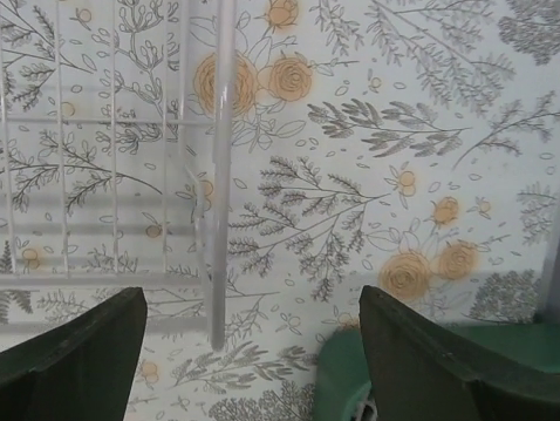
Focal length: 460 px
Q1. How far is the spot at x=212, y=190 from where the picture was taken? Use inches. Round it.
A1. 12 in

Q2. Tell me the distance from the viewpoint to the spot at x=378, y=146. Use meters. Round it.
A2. 0.31 m

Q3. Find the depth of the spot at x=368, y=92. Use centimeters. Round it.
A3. 31 cm

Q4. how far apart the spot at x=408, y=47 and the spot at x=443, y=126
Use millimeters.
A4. 57 mm

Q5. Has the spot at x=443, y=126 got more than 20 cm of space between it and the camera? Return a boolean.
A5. true

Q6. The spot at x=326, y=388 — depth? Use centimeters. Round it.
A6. 29 cm

